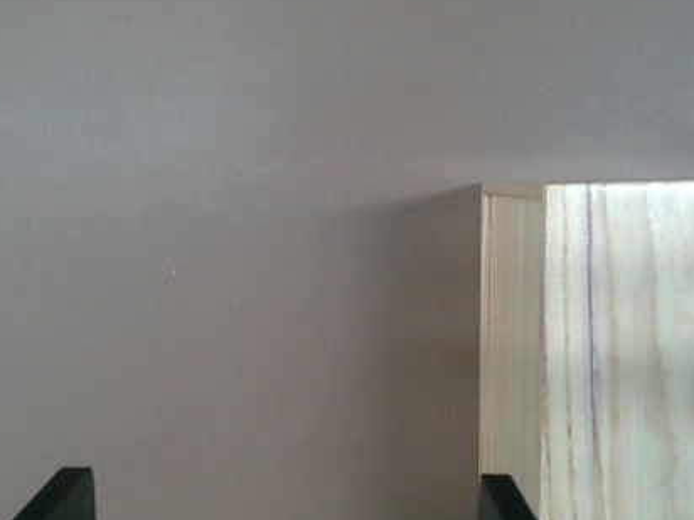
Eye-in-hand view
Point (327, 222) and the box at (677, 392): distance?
34.2cm
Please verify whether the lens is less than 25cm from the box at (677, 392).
no
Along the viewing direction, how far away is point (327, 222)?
65.2cm
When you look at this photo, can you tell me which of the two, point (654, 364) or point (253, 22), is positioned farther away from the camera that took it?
point (253, 22)
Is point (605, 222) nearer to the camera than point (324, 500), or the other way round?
point (605, 222)
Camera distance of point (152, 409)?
67.2cm
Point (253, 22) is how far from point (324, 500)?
49.1cm
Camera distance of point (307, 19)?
62.9cm
